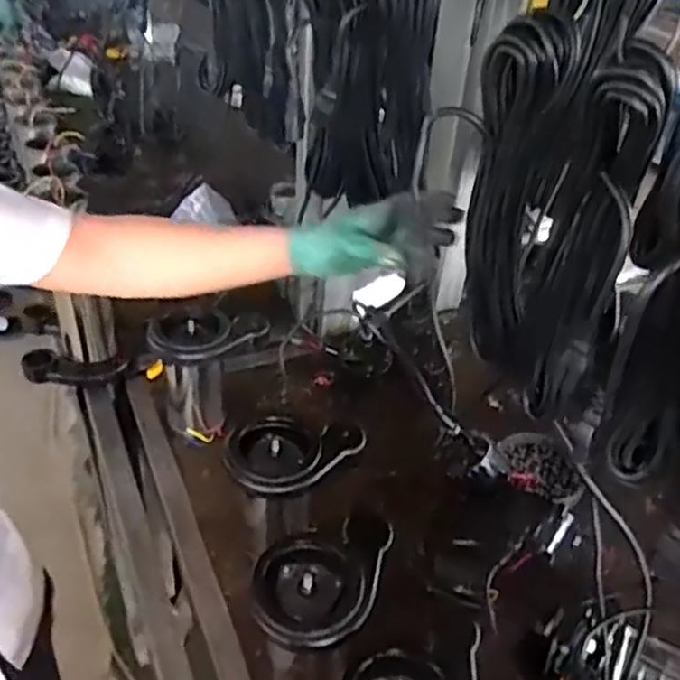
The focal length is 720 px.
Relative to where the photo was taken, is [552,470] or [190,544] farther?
[552,470]

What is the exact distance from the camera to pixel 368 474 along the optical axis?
1.061 metres

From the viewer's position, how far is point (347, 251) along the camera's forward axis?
735 mm

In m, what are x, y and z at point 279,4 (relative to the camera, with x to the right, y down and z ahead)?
(-0.082, -0.456, 0.973)

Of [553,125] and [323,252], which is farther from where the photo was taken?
[323,252]

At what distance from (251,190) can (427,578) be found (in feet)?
4.303

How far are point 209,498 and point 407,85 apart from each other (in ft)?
1.931

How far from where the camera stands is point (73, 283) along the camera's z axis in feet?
2.496

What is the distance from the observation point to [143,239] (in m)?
0.744

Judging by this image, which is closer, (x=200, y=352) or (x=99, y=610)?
(x=200, y=352)

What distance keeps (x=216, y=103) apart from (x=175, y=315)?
112.1cm

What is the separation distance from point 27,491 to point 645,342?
193.9 cm

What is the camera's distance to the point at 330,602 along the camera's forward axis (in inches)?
28.49

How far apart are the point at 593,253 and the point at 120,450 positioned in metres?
0.718

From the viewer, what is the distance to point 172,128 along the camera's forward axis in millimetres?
1903

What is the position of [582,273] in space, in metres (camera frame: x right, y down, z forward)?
(0.199, -0.055, 0.590)

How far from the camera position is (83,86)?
86.38 inches

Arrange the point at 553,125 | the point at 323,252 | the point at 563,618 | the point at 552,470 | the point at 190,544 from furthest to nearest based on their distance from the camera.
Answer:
the point at 552,470 > the point at 190,544 > the point at 563,618 > the point at 323,252 > the point at 553,125

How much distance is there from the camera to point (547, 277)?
24.49 inches

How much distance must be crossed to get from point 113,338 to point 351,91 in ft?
1.897

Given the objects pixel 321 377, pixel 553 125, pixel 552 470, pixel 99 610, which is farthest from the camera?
pixel 99 610

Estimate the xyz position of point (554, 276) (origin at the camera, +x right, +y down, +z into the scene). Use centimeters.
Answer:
(18.3, -5.4, 61.1)

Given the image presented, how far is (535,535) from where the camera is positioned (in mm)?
907
